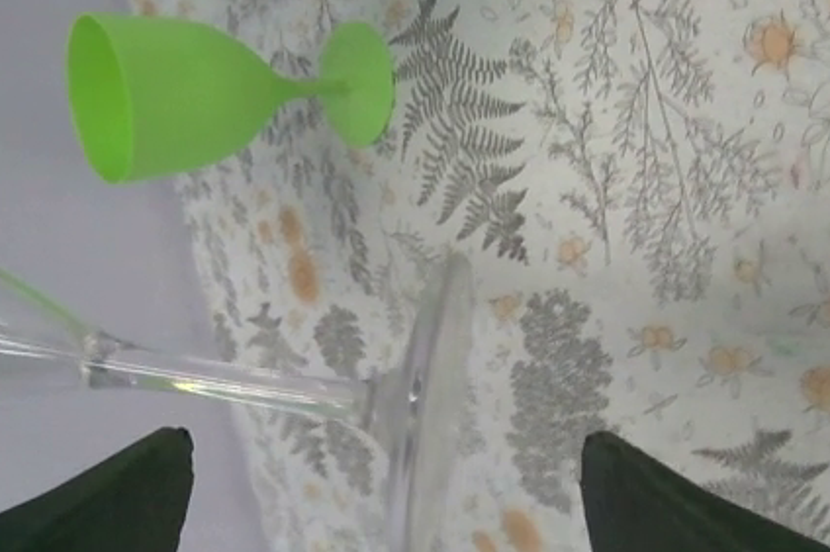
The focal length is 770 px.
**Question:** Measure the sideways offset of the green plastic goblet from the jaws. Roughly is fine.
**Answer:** 108 millimeters to the left.

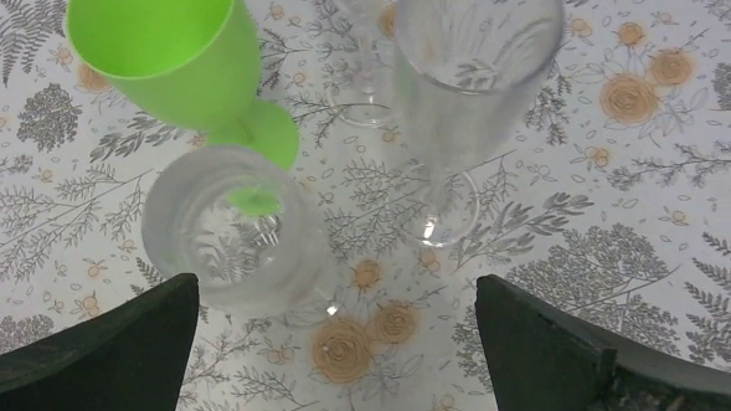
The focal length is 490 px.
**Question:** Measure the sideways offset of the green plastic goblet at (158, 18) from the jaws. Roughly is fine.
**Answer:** 101 millimeters to the left.

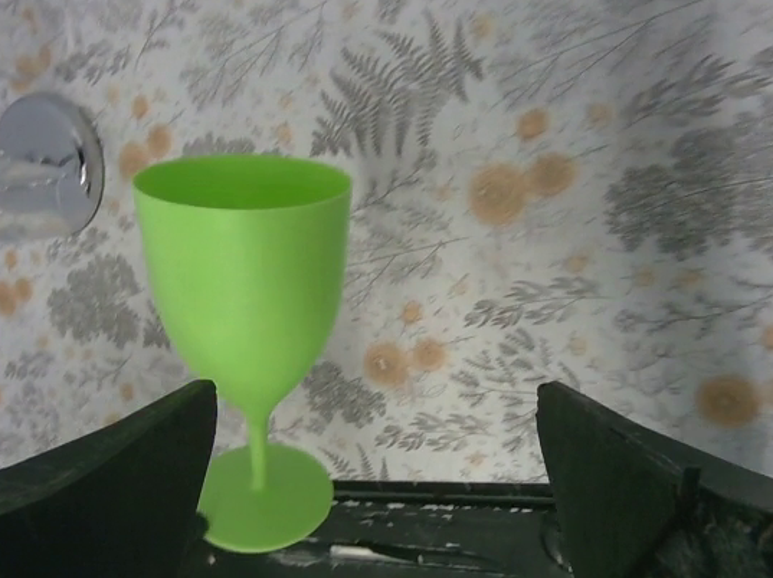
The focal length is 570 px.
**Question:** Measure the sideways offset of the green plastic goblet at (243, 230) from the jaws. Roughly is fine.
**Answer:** 44 millimeters to the left.

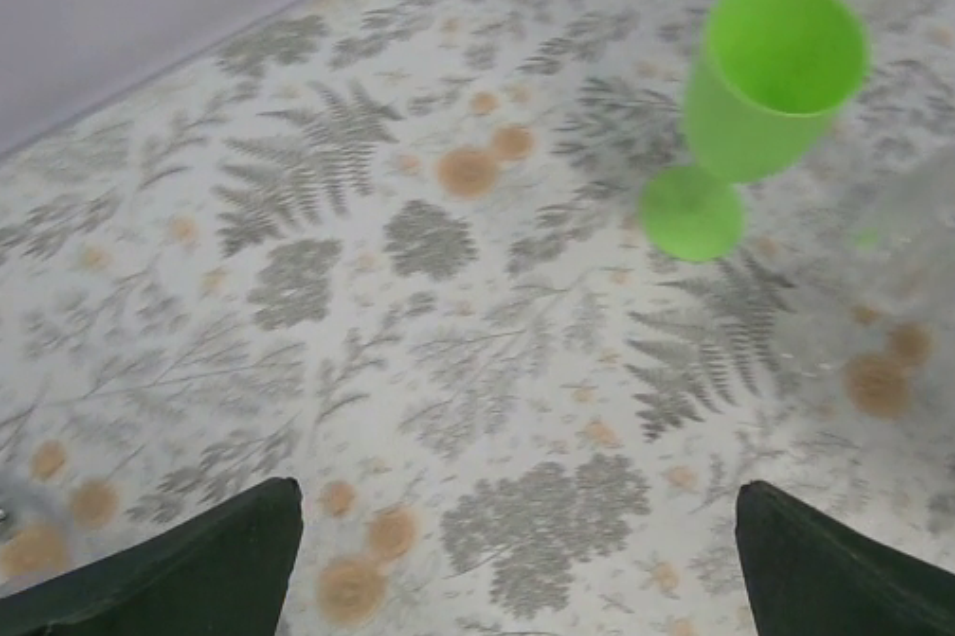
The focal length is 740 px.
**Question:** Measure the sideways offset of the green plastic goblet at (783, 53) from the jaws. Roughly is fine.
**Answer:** 142 millimeters to the right.

